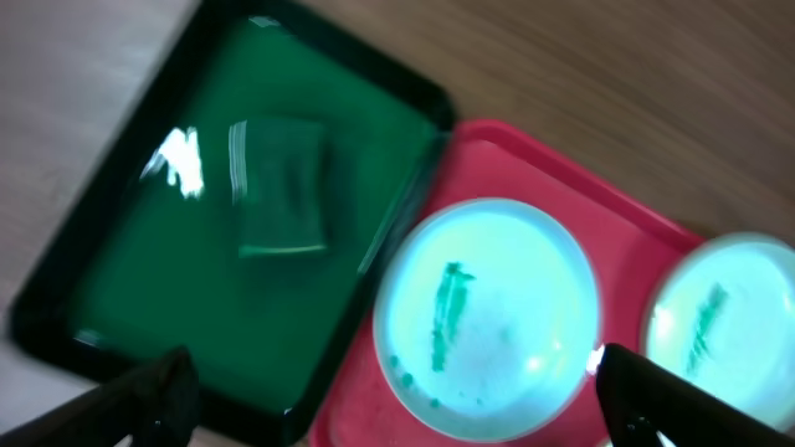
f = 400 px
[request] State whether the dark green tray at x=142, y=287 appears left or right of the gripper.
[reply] Left
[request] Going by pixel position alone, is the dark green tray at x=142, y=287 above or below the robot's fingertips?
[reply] Above
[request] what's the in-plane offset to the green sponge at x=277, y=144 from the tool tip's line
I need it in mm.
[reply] 82 millimeters left, then 1 millimeter up
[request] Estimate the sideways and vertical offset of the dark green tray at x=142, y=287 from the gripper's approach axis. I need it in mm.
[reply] 173 millimeters left, 85 millimeters down
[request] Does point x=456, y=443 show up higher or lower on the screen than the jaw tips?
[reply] Lower
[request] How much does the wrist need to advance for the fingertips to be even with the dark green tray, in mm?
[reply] 152 millimeters
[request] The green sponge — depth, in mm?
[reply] 273 millimeters
